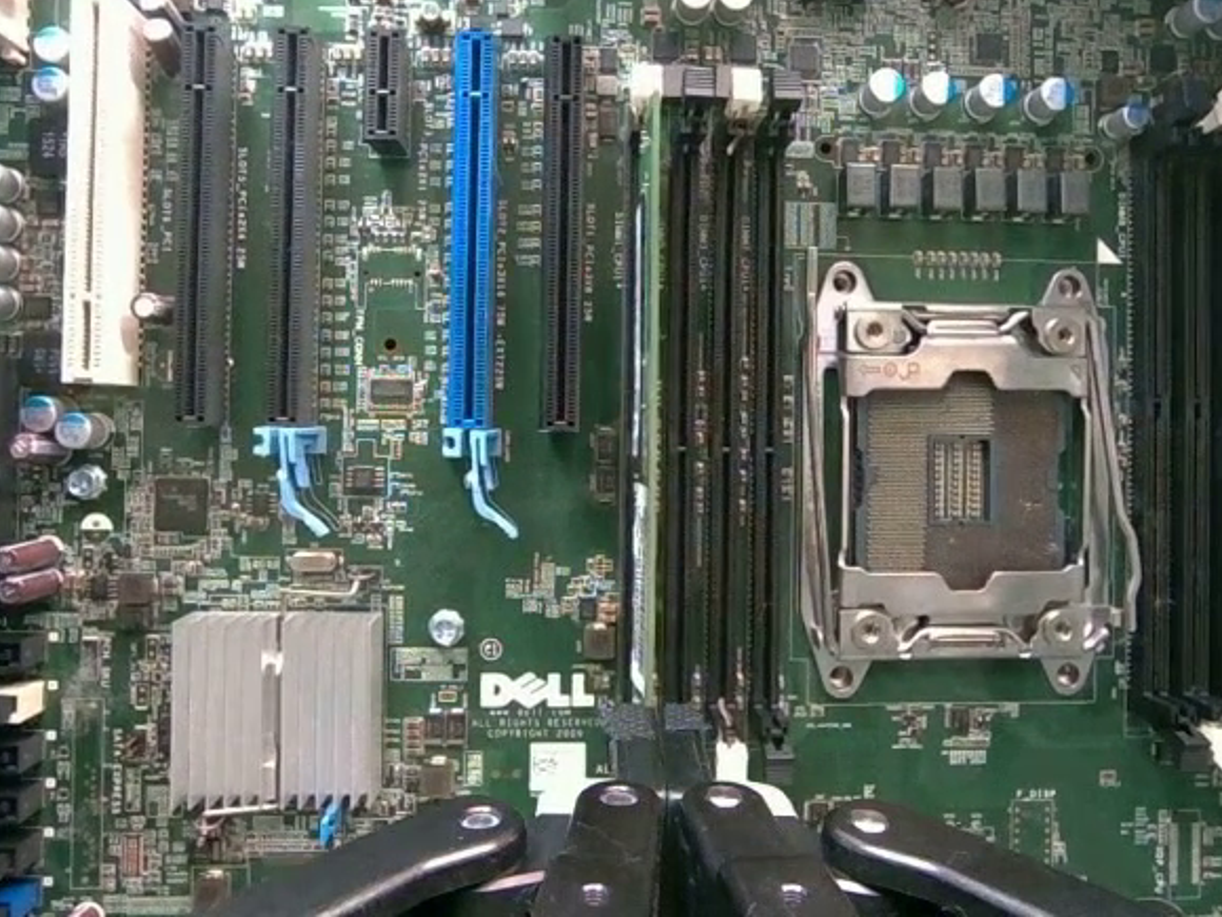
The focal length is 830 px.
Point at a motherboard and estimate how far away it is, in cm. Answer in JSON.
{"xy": [510, 325], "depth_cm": 19.5}
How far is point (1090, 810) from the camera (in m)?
0.201
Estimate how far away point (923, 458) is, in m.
0.197
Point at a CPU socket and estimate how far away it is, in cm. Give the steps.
Location: (963, 506)
Endpoints: (970, 306), (970, 656)
Size in the image = 656 - 306 = 350 px
Actual size ≈ 8.3 cm
Distance from the camera = focal length * actual size / size in the image = 830 * 8.3 / 350 = 19.7 cm
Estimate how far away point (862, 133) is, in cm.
20.0
